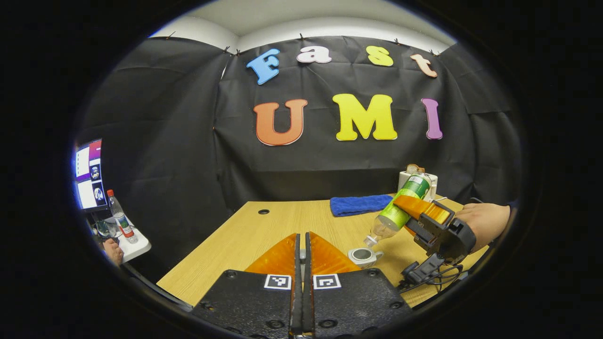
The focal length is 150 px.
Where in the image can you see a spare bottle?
(120,217)

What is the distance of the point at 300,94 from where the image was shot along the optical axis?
0.746 meters

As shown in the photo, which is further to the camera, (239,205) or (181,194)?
(239,205)

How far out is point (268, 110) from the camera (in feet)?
2.546

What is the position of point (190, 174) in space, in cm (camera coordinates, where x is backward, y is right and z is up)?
(-63.1, -57.8, -1.8)

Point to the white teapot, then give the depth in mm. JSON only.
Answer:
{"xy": [363, 256], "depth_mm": 266}

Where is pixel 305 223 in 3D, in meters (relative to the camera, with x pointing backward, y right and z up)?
(-0.528, 0.018, -0.219)

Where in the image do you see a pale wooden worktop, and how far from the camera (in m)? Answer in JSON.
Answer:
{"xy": [263, 226], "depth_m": 0.505}

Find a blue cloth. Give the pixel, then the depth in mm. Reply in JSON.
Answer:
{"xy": [360, 204], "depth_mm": 597}

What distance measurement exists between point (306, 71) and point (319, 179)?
729 millimetres

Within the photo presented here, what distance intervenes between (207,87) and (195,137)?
0.404 m

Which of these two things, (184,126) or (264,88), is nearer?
(184,126)

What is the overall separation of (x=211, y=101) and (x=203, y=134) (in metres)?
0.264

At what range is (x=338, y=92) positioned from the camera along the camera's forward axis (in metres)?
0.697

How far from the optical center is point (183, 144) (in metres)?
0.591

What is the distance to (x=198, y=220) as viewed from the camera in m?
0.638

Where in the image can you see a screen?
(89, 173)

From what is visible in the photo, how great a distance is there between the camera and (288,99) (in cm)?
76.0

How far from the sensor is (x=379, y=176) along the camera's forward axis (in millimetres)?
703

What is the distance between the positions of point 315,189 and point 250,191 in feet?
1.232

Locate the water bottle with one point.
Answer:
[398,213]

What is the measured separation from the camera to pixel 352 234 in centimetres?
42.5
